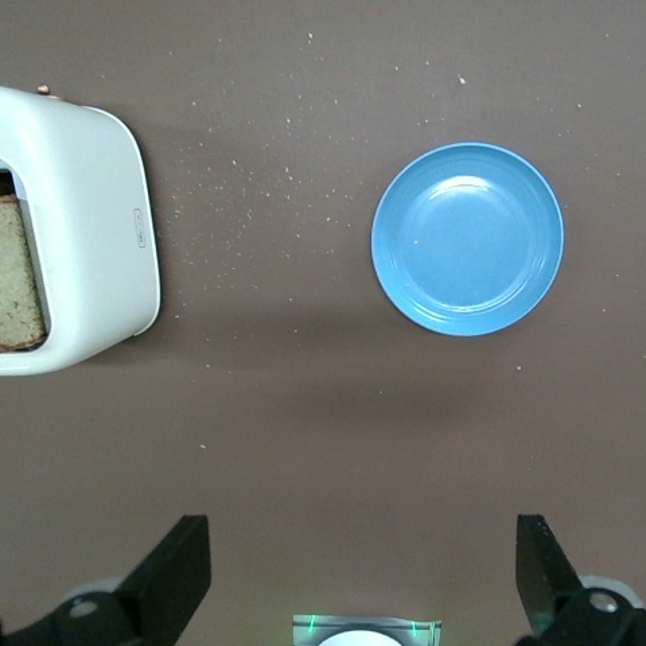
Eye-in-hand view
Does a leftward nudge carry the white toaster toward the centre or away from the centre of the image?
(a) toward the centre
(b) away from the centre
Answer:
(b) away from the centre
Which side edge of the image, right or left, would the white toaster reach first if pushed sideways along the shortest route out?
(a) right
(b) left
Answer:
(b) left
